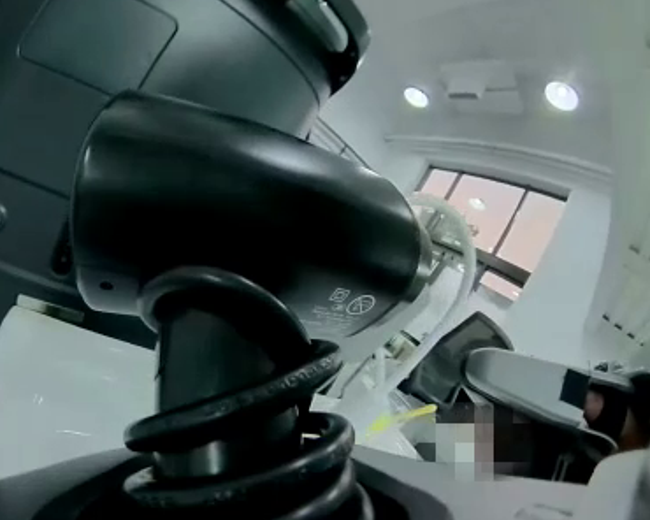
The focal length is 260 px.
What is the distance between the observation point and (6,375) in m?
0.093

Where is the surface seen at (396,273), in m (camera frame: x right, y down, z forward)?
(0.029, 0.005, 0.110)

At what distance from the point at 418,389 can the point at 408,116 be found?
6.584 metres

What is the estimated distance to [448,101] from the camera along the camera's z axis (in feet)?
17.530

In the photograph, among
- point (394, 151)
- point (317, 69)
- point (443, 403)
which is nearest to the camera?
point (317, 69)

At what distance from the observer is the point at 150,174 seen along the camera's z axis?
0.197 ft

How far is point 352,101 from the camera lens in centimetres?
630.1

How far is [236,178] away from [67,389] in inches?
9.03

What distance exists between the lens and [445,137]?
6.042 metres

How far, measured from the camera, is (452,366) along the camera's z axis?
1531 mm

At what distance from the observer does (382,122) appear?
6.726 meters

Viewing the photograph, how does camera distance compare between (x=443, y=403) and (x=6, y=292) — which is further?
(x=443, y=403)

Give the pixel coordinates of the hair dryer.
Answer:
(243, 232)

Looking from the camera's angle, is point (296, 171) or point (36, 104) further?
point (36, 104)

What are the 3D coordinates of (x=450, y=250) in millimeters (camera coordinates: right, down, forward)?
(2784, -258, 6015)

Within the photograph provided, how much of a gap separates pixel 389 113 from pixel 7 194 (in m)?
7.496

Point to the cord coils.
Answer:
[252, 478]

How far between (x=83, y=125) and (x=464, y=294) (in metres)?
0.528

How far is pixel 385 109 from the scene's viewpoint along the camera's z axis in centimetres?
643.9
